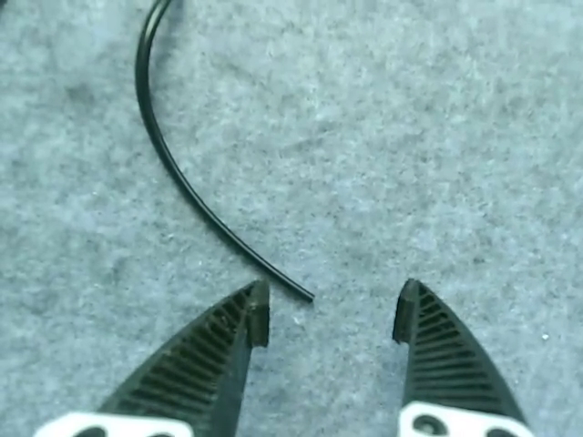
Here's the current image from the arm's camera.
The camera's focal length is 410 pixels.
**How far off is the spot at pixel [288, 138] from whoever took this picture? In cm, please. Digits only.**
13.7

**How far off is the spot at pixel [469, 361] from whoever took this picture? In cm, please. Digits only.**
9.1

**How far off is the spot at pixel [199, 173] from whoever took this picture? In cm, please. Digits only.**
13.4

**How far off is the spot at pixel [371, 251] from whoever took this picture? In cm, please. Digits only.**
13.7

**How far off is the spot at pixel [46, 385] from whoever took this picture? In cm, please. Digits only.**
12.7

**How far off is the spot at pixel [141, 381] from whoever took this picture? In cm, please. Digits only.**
8.6

